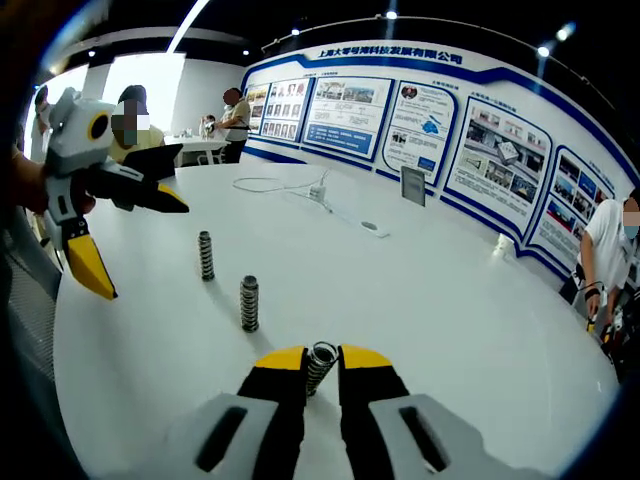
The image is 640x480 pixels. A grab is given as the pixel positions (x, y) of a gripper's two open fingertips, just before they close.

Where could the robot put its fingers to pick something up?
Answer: [[227, 306], [270, 307]]

